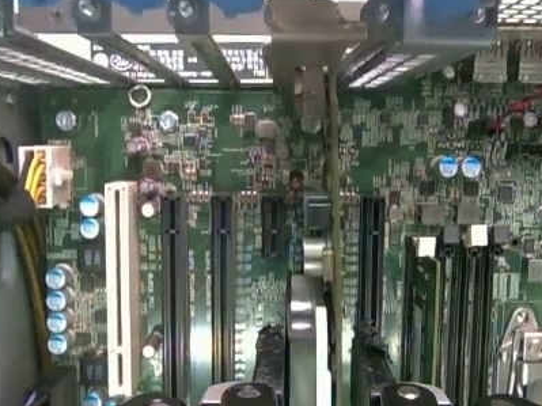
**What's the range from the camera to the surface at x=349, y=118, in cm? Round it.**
22 centimetres

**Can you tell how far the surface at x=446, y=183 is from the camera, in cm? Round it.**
22 centimetres

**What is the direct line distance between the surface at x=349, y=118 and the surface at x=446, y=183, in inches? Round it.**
2 inches

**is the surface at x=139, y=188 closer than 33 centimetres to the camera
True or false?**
true

